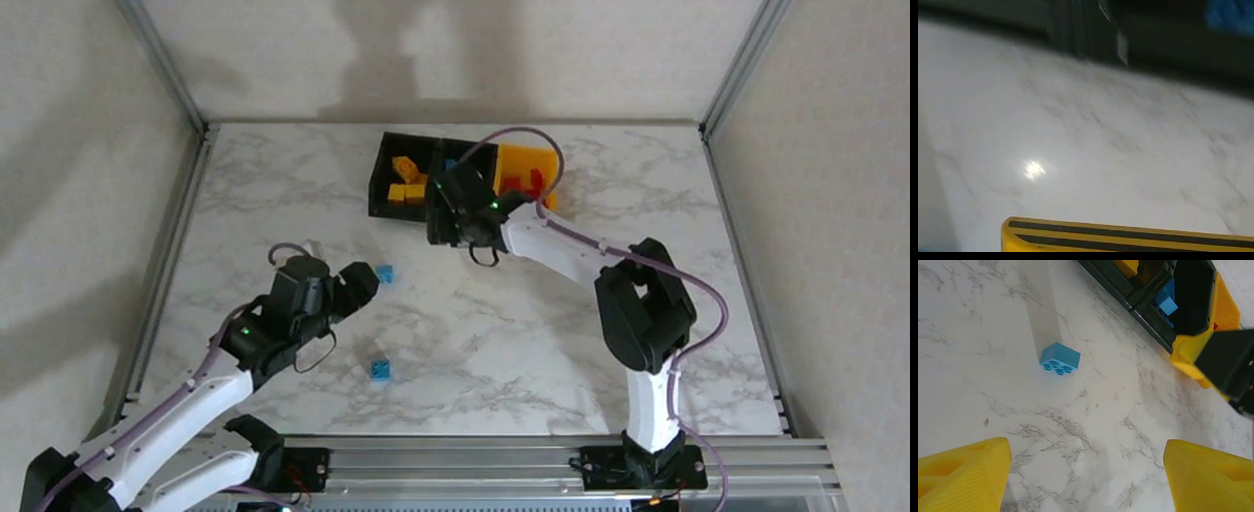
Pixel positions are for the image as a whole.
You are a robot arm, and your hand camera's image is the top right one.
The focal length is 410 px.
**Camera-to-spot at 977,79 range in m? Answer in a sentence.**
The camera is separated from the spot at 977,79 by 0.227 m.

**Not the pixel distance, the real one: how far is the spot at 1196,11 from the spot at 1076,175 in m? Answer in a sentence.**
The distance separating the spot at 1196,11 and the spot at 1076,175 is roughly 0.096 m.

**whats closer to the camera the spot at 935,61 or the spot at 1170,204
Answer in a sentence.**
Comparing how far the spot at 935,61 and the spot at 1170,204 are from the camera, the nearer is the spot at 1170,204.

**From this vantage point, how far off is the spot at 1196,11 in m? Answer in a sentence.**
The estimated depth of the spot at 1196,11 from the camera is 0.181 m.

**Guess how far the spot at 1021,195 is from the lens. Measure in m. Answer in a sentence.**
The spot at 1021,195 lies at roughly 0.210 m from the camera.

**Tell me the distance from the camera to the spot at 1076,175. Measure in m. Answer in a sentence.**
Along the camera's viewing axis, the spot at 1076,175 is 0.201 m out.

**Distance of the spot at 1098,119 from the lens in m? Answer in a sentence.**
In camera coordinates, the spot at 1098,119 has a depth of 0.200 m.

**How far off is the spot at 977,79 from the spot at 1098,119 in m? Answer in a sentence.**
The vector from the spot at 1098,119 to the spot at 977,79 has a length of 0.072 m.

